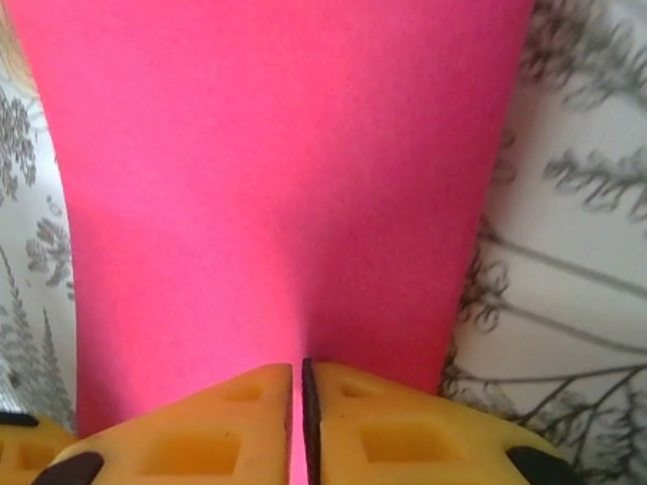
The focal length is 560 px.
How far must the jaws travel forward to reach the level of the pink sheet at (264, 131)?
0.9 centimetres more.
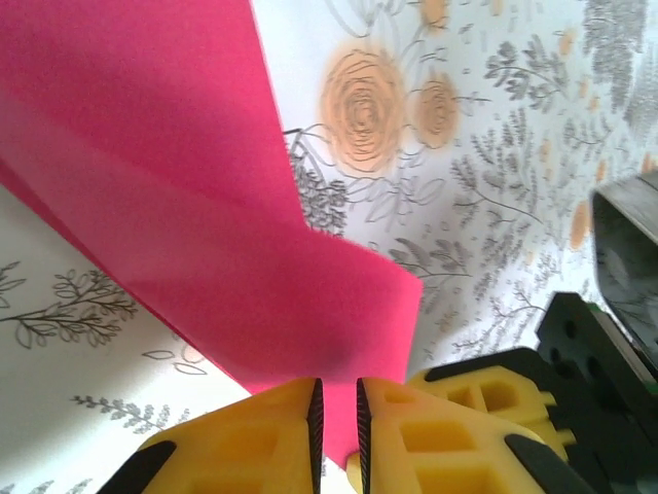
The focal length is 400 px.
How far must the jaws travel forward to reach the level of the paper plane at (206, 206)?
0.7 centimetres more.
